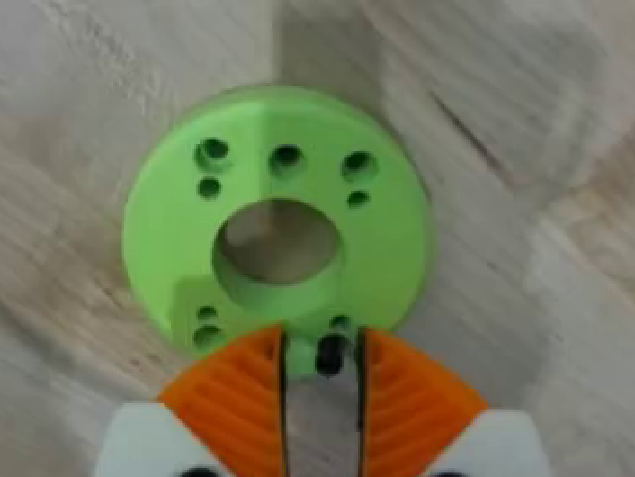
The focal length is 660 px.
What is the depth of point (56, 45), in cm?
17.4
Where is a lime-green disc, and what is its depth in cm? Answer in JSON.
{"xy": [274, 143], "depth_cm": 16.8}
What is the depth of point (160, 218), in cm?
17.9
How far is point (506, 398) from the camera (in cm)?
24.2
